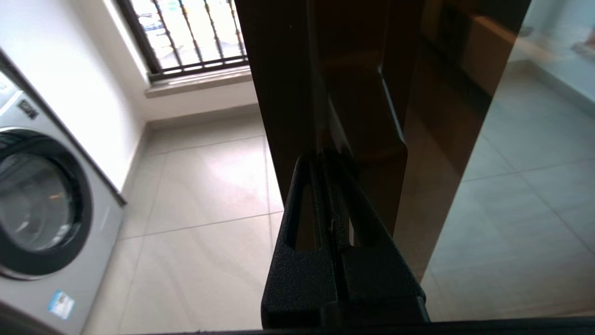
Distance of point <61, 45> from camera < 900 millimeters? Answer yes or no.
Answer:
no
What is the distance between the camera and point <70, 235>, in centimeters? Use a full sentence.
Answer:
In this image, the depth of point <70, 235> is roughly 112.0 centimeters.
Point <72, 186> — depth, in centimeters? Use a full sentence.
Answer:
The range from the camera to point <72, 186> is 117.3 centimeters.
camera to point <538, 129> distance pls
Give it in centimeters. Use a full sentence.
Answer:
In camera coordinates, point <538, 129> has a depth of 157.2 centimeters.
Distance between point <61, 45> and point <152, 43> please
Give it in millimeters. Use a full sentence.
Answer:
distance from point <61, 45> to point <152, 43> is roughly 502 millimeters
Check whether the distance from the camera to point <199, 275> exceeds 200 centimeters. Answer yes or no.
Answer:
no
